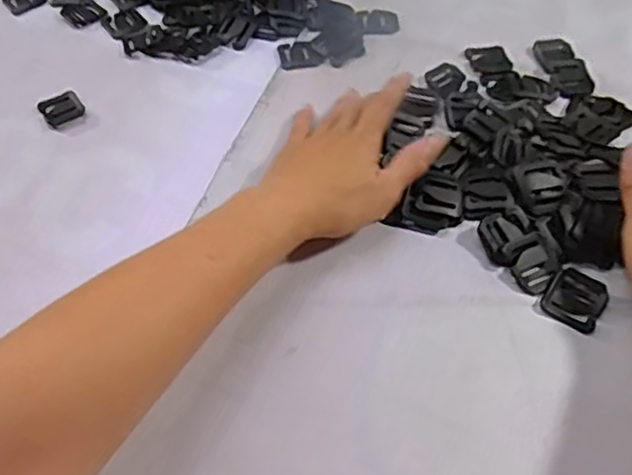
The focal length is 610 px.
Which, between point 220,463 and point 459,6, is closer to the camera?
point 220,463

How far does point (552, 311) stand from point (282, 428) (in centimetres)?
17.5

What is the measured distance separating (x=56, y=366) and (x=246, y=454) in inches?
4.89

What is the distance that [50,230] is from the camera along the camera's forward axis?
377 millimetres

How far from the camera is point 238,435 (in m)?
0.31

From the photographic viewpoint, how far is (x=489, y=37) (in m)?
0.54

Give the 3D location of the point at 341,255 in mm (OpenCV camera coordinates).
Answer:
(14, 12, 390)

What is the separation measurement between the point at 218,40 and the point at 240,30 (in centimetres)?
2.0

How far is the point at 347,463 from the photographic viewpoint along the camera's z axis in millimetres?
306

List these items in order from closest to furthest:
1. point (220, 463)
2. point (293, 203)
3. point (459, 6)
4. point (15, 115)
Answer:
point (220, 463)
point (293, 203)
point (15, 115)
point (459, 6)

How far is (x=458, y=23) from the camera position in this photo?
55.0 cm

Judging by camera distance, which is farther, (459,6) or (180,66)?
(459,6)

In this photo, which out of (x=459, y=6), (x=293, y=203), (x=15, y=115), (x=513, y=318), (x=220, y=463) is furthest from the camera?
(x=459, y=6)

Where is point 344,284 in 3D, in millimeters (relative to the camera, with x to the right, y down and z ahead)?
(16, 29, 377)

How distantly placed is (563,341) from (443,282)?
2.82 inches

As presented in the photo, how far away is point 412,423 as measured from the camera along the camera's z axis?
1.066 feet

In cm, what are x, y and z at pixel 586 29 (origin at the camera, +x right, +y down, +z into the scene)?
(21.3, -16.6, 55.7)

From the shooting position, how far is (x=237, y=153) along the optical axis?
43.9 cm

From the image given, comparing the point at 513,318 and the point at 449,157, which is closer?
the point at 513,318

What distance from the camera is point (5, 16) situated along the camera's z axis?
1.691 feet

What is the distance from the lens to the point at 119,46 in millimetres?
501

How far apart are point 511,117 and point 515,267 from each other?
0.442ft

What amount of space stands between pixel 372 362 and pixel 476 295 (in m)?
0.08
